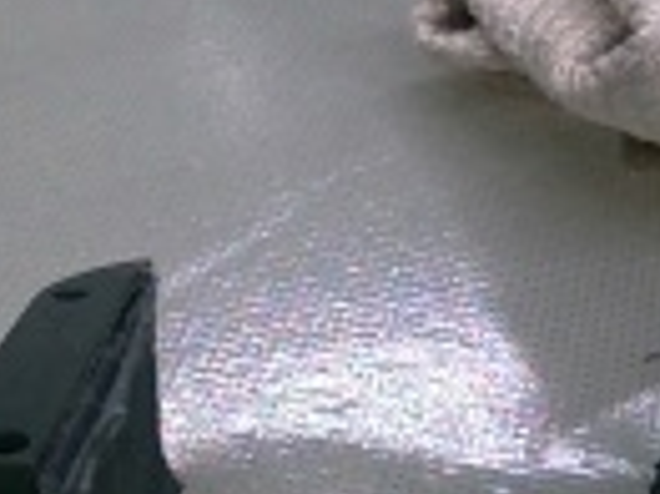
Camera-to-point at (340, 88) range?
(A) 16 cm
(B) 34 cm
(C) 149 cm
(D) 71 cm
A
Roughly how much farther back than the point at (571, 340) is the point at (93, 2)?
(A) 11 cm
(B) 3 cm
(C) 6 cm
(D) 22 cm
C
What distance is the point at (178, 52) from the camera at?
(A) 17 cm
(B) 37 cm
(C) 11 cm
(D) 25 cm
A
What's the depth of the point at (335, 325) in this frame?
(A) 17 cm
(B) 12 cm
B
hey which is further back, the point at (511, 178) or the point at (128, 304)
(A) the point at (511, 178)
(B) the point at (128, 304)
A
